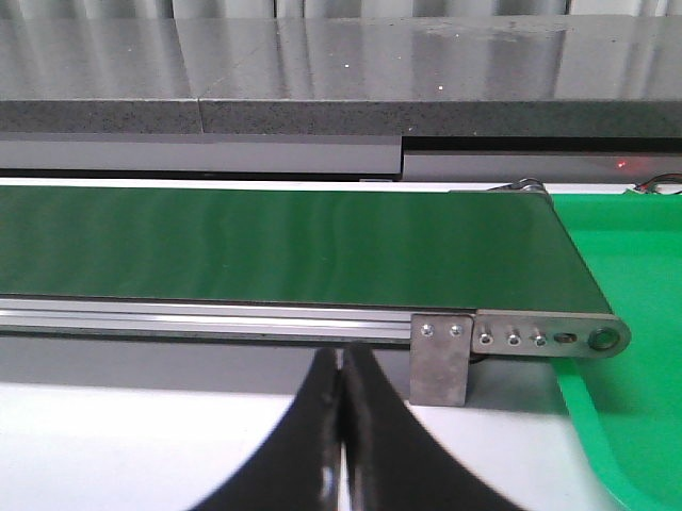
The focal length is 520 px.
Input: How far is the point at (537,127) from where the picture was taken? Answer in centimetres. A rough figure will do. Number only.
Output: 55
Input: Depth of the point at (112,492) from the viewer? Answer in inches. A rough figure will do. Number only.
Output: 11
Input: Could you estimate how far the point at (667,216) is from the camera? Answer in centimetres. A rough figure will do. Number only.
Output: 48
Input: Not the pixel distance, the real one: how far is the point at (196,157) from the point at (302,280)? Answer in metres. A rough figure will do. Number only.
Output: 0.35
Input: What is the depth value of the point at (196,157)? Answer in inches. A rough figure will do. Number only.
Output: 24
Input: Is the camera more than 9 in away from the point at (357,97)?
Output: yes
